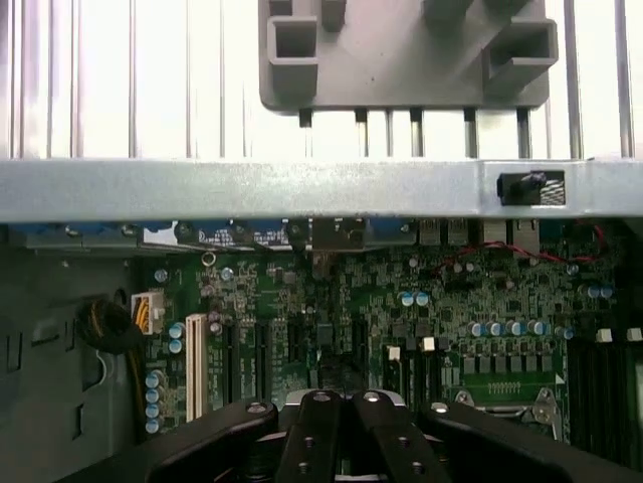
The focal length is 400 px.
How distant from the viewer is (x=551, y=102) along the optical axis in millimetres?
291

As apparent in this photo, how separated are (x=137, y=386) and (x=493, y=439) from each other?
221mm

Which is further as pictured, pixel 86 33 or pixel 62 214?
pixel 86 33

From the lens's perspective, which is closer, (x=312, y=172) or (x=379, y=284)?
(x=312, y=172)

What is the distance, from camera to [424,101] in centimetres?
28.0

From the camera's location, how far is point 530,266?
257 millimetres

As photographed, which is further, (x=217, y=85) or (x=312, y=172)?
(x=217, y=85)

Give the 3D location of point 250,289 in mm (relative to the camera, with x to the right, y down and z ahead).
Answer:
(-45, 28, 253)

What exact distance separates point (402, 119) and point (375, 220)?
17.5 cm

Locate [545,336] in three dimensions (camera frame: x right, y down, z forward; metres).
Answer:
(0.149, 0.060, 0.260)

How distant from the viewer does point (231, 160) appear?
10.5 centimetres

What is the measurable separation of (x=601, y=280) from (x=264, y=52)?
11.01 inches

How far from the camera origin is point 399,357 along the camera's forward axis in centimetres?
23.8

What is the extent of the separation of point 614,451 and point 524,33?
0.277 m

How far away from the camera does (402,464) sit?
0.076 meters

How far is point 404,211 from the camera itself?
10.7 centimetres

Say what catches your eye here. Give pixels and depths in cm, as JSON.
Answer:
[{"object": "slatted metal table", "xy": [132, 82], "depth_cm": 27.6}, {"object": "grey fixture tray", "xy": [402, 60], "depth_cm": 28.0}, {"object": "computer case", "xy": [252, 190], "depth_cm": 10.5}, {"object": "green motherboard", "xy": [402, 333], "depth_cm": 25.2}]

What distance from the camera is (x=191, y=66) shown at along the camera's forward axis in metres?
0.279
